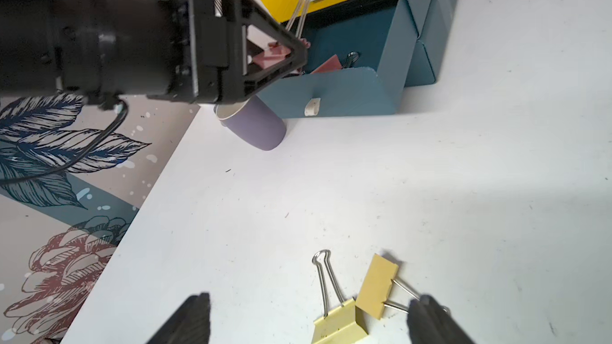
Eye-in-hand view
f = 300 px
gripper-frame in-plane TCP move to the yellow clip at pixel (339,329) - 3.0 centimetres to the right, 19.0 centimetres down
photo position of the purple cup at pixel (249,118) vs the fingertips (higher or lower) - higher
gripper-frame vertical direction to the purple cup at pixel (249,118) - down
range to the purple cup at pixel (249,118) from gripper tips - 39.7 centimetres
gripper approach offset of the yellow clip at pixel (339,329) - 11.7 centimetres
